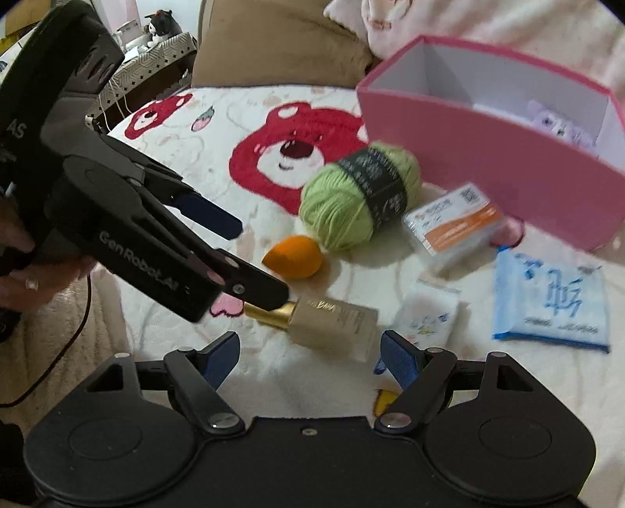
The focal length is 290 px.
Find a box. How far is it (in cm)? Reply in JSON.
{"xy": [456, 115], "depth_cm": 19.3}
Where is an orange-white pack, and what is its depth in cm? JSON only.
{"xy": [459, 223], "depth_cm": 22.3}
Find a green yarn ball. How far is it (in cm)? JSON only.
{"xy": [335, 214], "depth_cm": 23.1}
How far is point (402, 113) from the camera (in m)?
0.230
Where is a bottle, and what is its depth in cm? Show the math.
Pixel: (328, 325)
Endpoints: (303, 345), (316, 297)
Apparent size = √((316 - 303)² + (345 - 297)²) = 50 px
True size ≈ 3.8 cm
Depth = focal length × true size / apparent size = 290 × 3.8 / 50 = 22.0 cm
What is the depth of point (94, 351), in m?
0.259
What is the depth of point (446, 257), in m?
0.220
